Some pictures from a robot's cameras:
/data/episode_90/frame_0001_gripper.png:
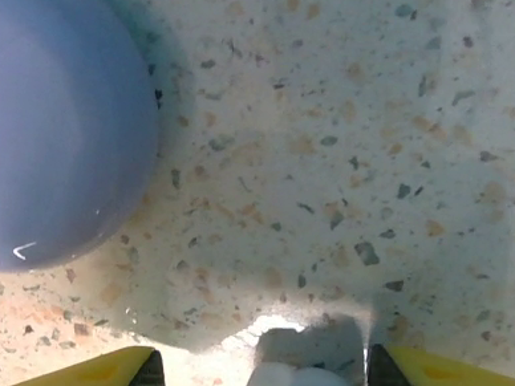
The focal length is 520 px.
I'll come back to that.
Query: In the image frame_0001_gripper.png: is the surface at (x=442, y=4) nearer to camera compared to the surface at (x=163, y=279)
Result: Yes.
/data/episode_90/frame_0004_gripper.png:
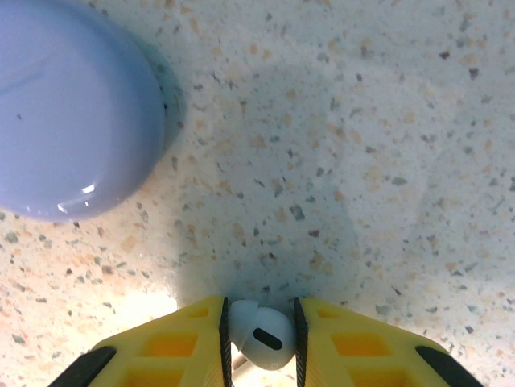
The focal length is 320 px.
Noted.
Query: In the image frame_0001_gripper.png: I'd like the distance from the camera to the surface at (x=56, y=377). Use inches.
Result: Around 3.0 inches.
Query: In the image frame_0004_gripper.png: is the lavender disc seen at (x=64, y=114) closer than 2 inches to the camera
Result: No.
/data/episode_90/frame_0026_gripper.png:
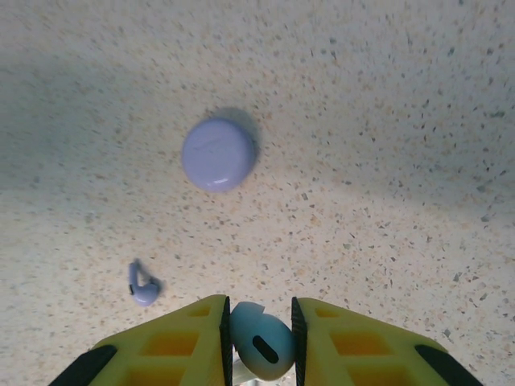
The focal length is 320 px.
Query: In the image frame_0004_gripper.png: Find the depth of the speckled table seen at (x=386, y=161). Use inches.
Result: Around 3.3 inches.
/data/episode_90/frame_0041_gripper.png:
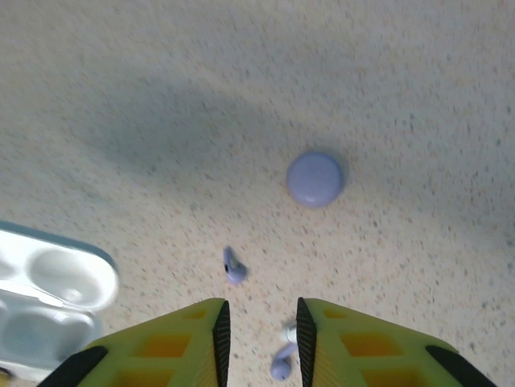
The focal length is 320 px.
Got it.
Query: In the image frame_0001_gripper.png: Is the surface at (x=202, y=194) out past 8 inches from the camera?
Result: No.
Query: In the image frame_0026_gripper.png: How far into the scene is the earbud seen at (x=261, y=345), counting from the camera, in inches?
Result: Around 3.1 inches.
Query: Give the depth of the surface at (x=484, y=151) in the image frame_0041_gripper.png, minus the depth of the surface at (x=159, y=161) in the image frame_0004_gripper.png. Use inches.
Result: 7.1 inches.
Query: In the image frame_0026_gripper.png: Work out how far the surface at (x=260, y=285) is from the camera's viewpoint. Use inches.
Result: Around 8.1 inches.
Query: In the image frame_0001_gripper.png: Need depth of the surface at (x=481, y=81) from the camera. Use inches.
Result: Around 3.1 inches.
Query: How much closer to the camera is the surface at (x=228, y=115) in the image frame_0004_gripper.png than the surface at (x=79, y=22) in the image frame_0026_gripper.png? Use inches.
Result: 7.3 inches.
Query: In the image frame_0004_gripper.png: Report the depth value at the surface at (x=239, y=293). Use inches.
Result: Around 3.7 inches.
